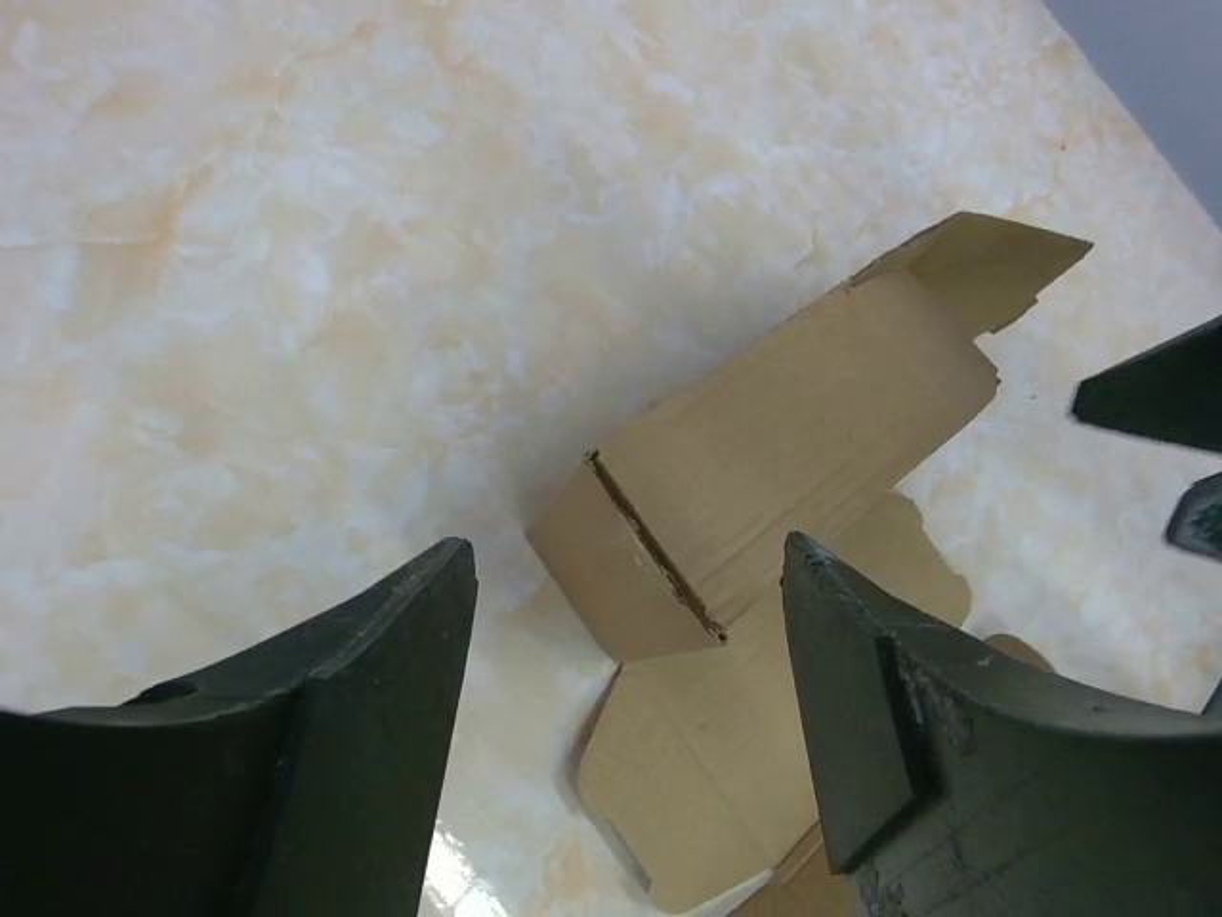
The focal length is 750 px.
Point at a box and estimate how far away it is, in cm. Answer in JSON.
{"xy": [659, 539], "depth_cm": 19.3}
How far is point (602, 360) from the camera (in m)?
0.32
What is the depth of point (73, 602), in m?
0.23
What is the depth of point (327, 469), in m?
0.27
